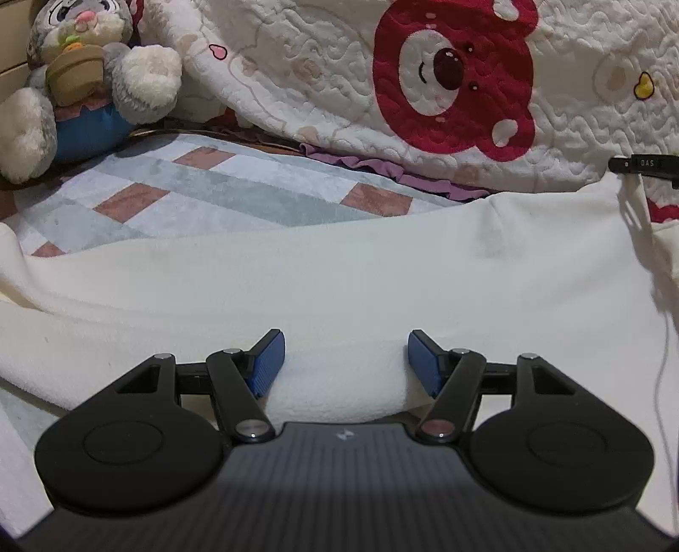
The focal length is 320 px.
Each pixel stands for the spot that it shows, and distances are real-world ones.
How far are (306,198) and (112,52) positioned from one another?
1.240 ft

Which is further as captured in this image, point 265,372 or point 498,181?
point 498,181

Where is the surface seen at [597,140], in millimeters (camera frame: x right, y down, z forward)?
(321, -155, 284)

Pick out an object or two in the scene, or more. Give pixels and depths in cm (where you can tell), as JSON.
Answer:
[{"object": "checked bed cover", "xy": [204, 191], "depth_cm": 31.1}, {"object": "cream fleece garment", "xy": [340, 280]}, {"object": "grey plush rabbit", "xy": [85, 76]}]

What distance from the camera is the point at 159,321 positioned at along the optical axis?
0.157m

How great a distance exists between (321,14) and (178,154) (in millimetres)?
275

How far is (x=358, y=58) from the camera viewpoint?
1.152 feet

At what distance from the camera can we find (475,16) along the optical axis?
26.6 cm

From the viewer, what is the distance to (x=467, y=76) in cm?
31.5

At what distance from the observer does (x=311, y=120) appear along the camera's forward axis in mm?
415

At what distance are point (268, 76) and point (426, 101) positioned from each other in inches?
9.13

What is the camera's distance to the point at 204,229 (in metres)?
0.259

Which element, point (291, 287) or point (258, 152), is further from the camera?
point (258, 152)

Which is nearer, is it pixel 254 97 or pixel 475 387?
pixel 475 387

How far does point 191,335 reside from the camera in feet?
0.508

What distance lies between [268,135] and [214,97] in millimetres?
116

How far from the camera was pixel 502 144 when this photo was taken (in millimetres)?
342

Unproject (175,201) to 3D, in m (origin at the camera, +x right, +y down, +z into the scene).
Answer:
(-0.173, -0.063, 0.291)
